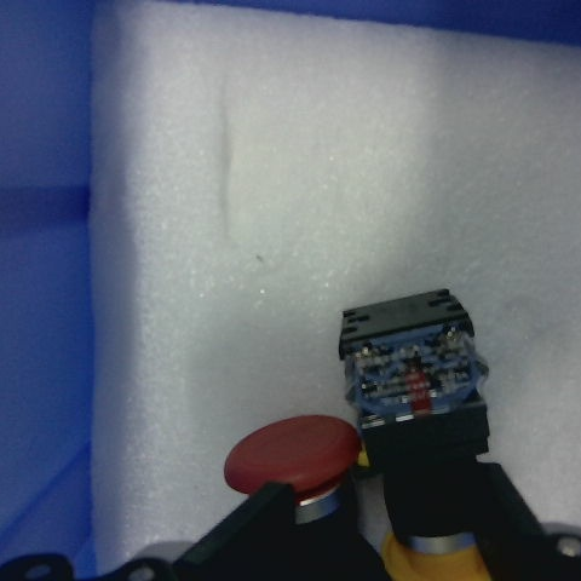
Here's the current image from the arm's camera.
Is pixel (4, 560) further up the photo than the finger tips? No.
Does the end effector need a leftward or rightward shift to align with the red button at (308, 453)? Left.
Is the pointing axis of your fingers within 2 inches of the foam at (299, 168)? No.
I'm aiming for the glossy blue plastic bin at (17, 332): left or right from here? Left.
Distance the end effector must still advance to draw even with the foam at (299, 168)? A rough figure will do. 3 centimeters.
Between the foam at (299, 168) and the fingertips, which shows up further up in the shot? The foam at (299, 168).
